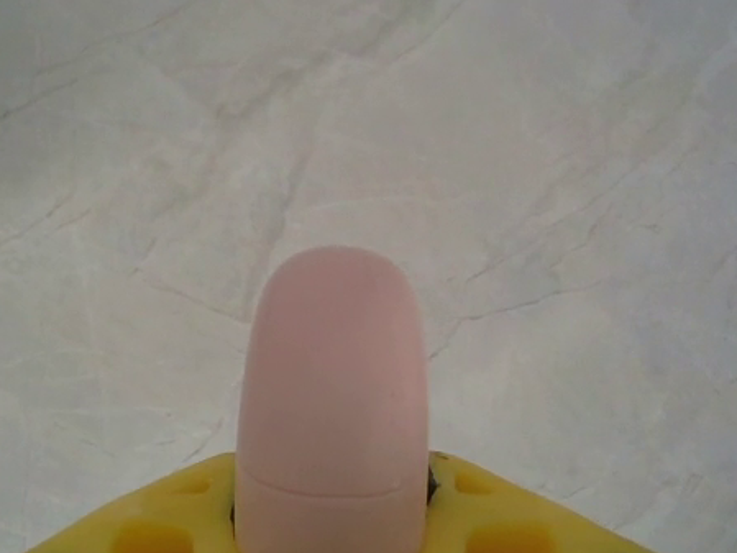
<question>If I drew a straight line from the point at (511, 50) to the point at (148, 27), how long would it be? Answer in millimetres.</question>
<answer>~170 millimetres.</answer>
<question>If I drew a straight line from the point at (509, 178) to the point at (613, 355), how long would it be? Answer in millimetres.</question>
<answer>~105 millimetres.</answer>
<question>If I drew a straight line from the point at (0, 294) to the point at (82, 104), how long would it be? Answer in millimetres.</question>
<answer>~64 millimetres.</answer>
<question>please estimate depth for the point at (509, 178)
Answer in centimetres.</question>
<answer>~29.5 centimetres.</answer>
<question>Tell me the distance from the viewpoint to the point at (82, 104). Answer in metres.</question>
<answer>~0.196 metres.</answer>
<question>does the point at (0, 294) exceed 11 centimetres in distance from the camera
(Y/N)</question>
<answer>Y.</answer>
